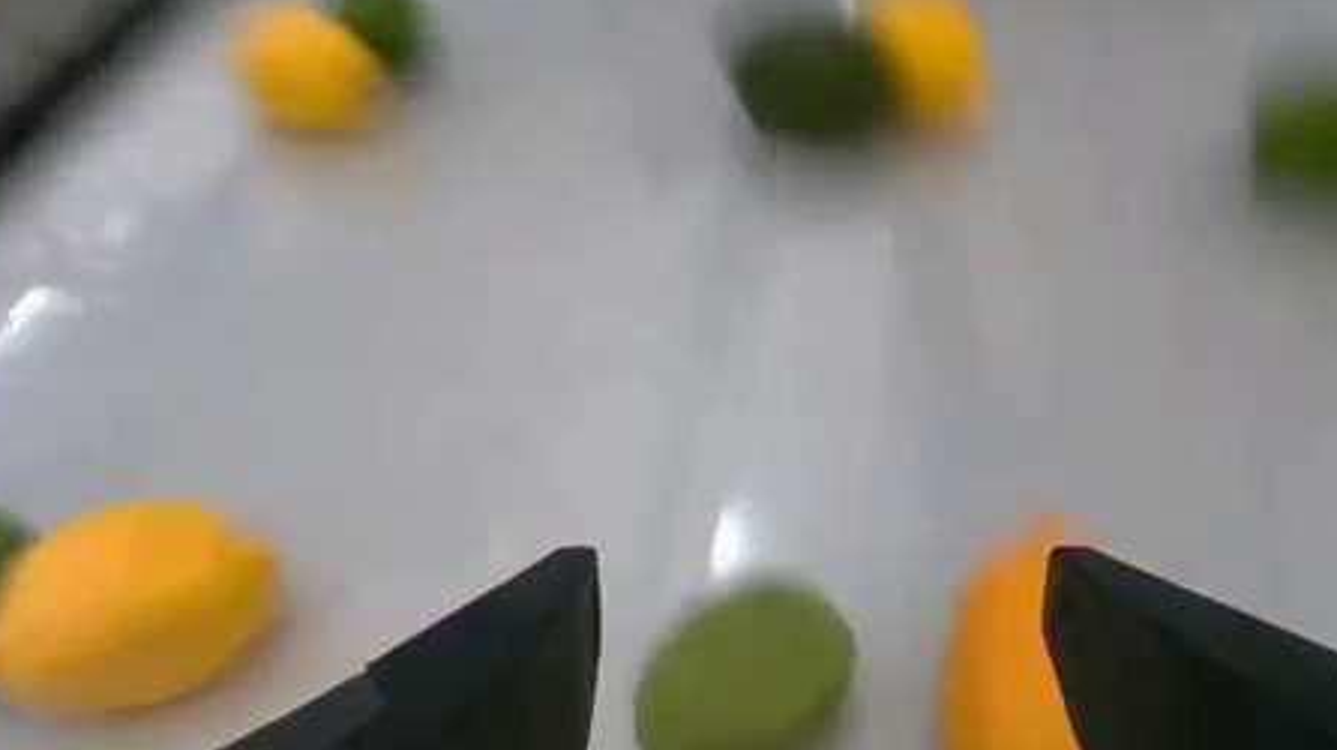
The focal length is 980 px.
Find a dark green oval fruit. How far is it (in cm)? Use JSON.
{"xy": [804, 67], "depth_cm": 38.2}
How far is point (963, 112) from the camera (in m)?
0.409
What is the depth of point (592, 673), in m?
0.101
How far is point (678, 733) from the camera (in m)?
0.221
